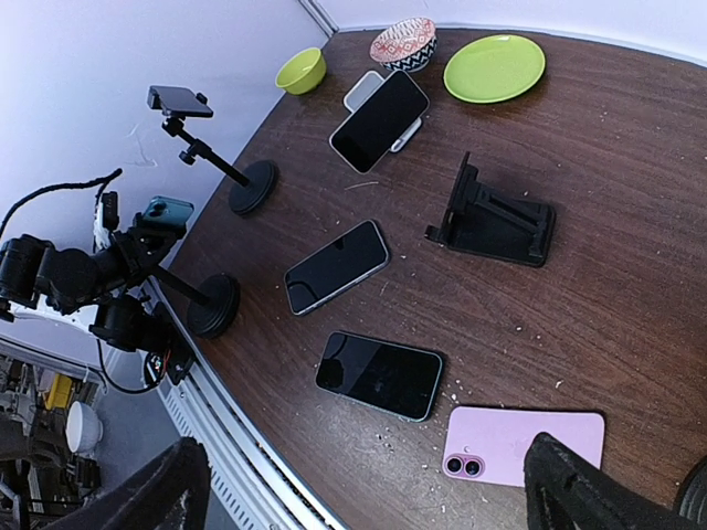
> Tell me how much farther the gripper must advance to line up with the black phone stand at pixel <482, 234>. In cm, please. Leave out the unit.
30.3
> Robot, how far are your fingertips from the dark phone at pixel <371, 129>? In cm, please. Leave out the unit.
44.8
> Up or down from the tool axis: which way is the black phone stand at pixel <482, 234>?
down
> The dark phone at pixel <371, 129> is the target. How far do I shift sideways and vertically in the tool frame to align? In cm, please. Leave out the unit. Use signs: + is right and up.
(1.3, 5.7)
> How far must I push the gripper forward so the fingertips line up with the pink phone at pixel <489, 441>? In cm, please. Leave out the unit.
14.9
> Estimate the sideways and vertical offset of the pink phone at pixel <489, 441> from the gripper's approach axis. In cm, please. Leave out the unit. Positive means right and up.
(11.7, -18.3)
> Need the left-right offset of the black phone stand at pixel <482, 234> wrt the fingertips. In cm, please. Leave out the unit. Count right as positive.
12.9
